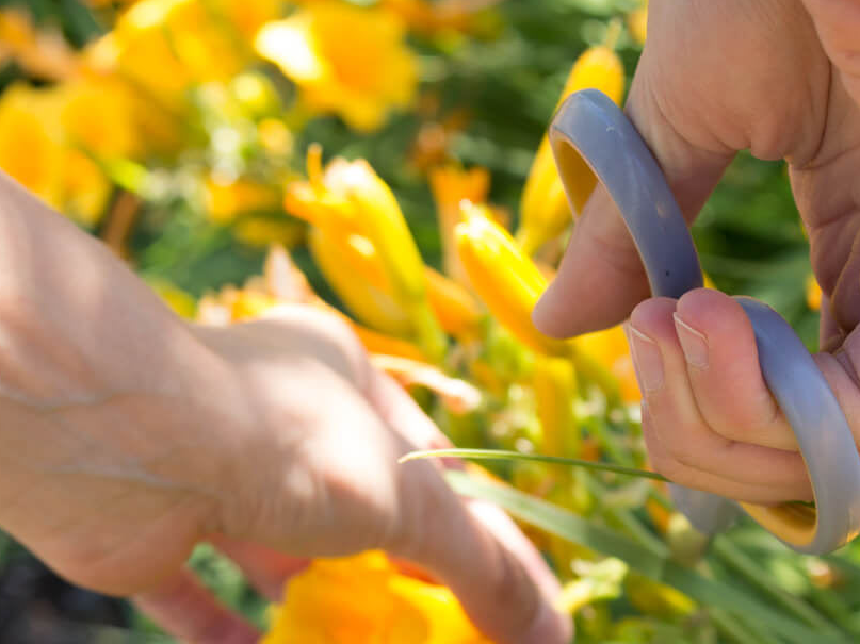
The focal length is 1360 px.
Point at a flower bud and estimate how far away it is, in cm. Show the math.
Pixel: (503, 279)
Endpoints: (464, 207), (550, 356)
Apparent span = √((550 − 464)² + (356 − 207)²) = 172 px
True span ≈ 4.5 cm
Distance = focal length × true span / apparent span = 1360 × 4.5 / 172 = 35.6 cm
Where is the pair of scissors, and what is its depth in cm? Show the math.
Pixel: (778, 347)
Endpoints: (573, 95), (845, 542)
Apparent span = √((845 − 573)² + (542 − 95)²) = 523 px
True span ≈ 10.8 cm
Distance = focal length × true span / apparent span = 1360 × 10.8 / 523 = 28.1 cm
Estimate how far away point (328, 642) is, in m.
0.413
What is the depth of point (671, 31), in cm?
27.4
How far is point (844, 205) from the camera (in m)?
0.292
